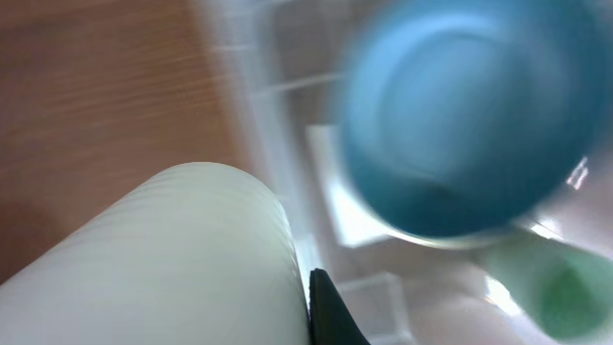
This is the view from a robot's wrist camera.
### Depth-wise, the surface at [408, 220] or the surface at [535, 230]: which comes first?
It looks like the surface at [408, 220] is nearer.

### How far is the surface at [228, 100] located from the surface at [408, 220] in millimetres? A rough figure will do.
About 190 millimeters, straight-line.

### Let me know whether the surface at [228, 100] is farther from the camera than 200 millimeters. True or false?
True

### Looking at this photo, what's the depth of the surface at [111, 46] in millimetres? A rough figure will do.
It's 284 millimeters away.

